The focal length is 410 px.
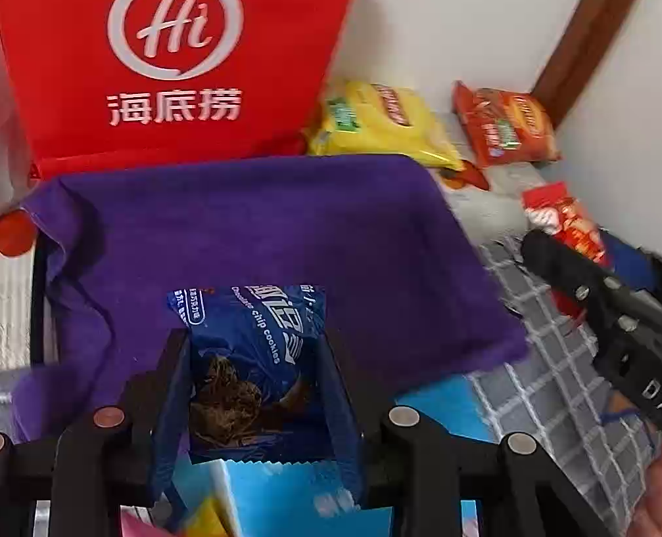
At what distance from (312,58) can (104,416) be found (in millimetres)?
262

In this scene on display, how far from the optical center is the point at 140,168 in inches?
10.96

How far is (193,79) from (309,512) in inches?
10.55

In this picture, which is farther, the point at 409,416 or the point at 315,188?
the point at 315,188

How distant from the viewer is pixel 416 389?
0.230 metres

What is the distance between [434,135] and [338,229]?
0.589 ft

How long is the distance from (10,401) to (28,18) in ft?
0.776

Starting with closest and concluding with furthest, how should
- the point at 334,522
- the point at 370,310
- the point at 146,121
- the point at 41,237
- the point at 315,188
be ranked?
1. the point at 334,522
2. the point at 41,237
3. the point at 146,121
4. the point at 370,310
5. the point at 315,188

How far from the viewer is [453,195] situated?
0.426m

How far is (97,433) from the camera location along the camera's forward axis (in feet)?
0.209

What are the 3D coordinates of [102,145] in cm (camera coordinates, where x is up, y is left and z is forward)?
(9.0, 16.6, 25.4)

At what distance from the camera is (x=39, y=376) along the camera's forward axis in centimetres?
17.6

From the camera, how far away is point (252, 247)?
1.008ft

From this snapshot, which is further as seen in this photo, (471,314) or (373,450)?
(471,314)

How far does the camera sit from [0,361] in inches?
7.84

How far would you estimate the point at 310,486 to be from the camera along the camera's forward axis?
0.575 ft

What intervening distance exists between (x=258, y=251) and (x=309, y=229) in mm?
50

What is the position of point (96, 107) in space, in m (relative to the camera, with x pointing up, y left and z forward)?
(0.110, 0.156, 0.226)

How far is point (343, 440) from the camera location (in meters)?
0.085

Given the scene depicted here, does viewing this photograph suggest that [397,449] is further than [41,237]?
No

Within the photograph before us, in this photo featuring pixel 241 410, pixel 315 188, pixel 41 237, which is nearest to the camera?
pixel 241 410

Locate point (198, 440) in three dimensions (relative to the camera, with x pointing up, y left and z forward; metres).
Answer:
(-0.051, 0.037, 0.107)

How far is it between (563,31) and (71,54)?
644 mm
